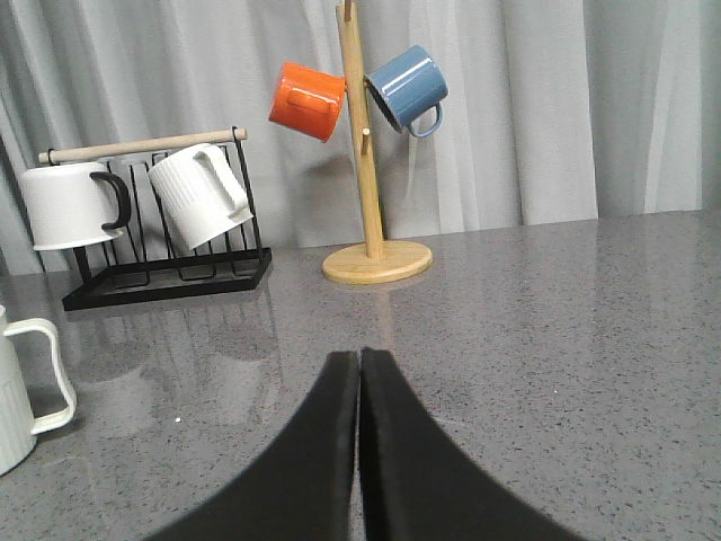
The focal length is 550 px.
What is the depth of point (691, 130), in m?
0.68
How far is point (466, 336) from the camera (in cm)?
46.1
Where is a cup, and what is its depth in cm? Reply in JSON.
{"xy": [407, 87], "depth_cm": 58.7}
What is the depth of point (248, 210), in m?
0.63
